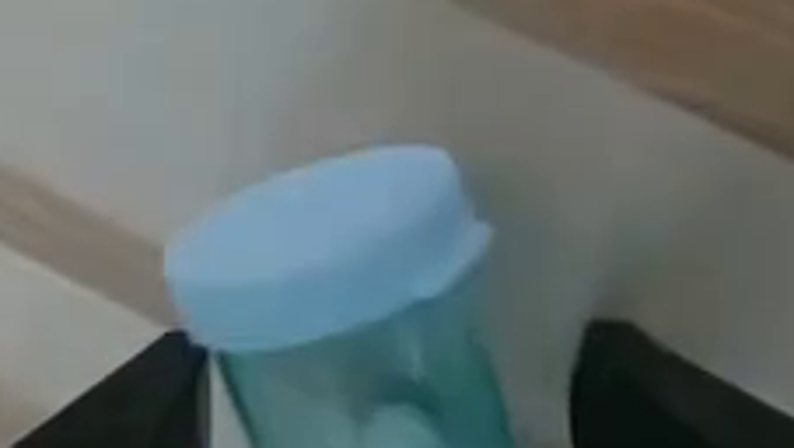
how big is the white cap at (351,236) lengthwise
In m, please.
0.028

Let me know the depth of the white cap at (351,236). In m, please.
0.099

